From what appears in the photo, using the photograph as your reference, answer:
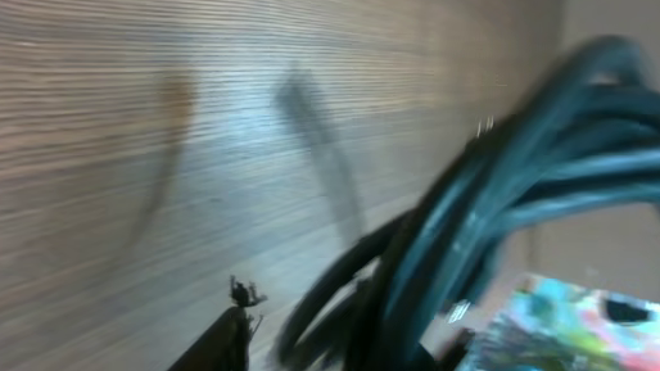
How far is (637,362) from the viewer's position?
2.130 meters

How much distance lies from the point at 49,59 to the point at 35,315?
10.7 centimetres

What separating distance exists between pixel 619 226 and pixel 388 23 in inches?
28.76

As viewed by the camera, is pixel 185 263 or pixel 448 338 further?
pixel 448 338

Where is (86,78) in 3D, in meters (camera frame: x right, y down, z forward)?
(-0.104, -0.046, 0.173)

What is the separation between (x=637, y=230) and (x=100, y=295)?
92.3 cm

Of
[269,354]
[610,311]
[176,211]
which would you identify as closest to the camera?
[176,211]

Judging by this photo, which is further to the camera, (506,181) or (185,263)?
(185,263)

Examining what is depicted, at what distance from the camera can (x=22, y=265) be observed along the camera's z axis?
0.164 metres

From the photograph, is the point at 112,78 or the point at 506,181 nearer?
the point at 506,181

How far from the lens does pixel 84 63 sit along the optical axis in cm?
17.1

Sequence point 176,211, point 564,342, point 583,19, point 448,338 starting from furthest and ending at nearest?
point 564,342 → point 583,19 → point 448,338 → point 176,211

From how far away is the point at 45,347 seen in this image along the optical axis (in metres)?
0.176

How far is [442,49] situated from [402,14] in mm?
87

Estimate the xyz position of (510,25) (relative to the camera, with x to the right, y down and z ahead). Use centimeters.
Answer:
(24.6, -22.0, 57.6)

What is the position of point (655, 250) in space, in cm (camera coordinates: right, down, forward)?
(60.4, 12.1, 79.4)

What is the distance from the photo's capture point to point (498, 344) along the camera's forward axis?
8.411ft

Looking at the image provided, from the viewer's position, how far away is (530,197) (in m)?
0.079

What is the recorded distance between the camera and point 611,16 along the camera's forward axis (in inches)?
29.67

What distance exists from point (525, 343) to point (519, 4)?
2.373 meters

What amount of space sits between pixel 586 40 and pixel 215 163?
0.815 meters

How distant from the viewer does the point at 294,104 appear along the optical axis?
0.899ft

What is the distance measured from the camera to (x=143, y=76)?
192 millimetres
